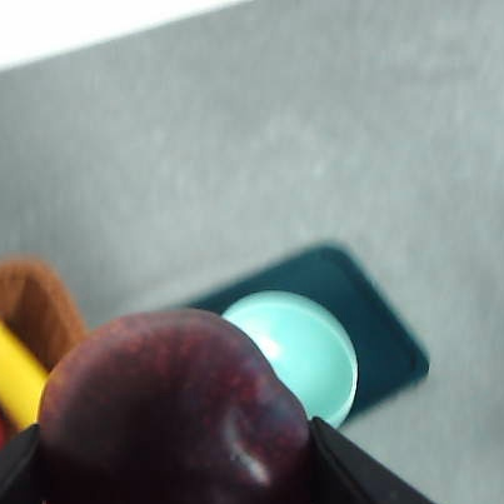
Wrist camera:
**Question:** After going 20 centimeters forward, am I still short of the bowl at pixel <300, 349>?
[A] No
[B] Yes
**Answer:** [B] Yes

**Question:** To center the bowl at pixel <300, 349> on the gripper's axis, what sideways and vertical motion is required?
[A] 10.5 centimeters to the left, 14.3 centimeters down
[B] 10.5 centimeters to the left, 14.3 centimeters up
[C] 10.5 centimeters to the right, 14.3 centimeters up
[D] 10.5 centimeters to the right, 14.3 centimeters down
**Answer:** [D] 10.5 centimeters to the right, 14.3 centimeters down

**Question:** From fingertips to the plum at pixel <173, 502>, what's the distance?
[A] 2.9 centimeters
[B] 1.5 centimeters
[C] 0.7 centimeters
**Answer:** [A] 2.9 centimeters

